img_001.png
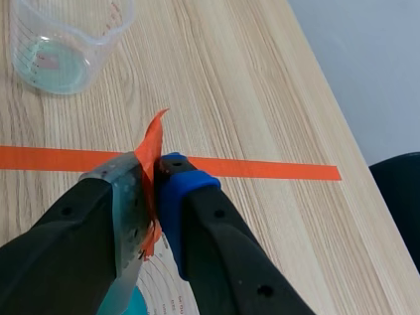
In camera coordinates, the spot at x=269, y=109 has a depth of 18.7 inches.
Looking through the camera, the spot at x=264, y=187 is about 15.8 inches away.
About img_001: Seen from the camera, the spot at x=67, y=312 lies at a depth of 3.1 inches.
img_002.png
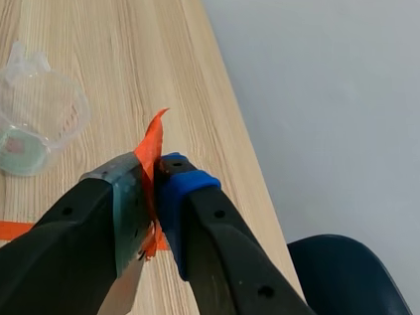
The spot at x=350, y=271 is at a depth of 22.9 inches.
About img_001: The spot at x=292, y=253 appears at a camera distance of 14.7 inches.
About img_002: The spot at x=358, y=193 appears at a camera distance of 44.1 inches.
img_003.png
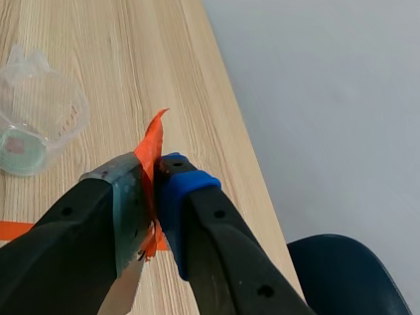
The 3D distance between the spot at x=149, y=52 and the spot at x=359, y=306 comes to 20.5 inches.
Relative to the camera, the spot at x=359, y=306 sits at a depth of 22.1 inches.
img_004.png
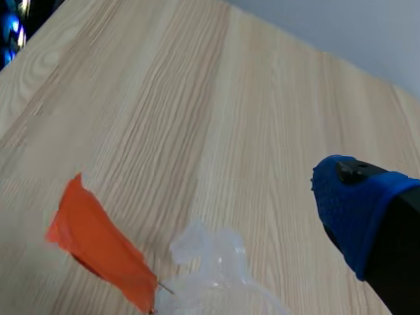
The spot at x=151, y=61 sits 17.9 inches from the camera.
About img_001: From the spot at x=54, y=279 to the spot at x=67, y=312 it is 0.5 inches.
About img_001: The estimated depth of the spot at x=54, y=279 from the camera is 2.8 inches.
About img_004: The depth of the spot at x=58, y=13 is 17.4 inches.
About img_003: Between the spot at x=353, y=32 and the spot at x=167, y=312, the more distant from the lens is the spot at x=353, y=32.
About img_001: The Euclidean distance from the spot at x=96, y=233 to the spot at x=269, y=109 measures 15.8 inches.
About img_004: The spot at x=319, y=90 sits 22.9 inches from the camera.
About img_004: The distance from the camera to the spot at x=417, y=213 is 3.1 inches.
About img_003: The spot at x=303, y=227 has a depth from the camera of 49.3 inches.
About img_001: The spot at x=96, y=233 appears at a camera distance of 3.7 inches.
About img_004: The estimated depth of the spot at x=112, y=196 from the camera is 12.4 inches.
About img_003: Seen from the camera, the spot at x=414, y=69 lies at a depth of 35.5 inches.
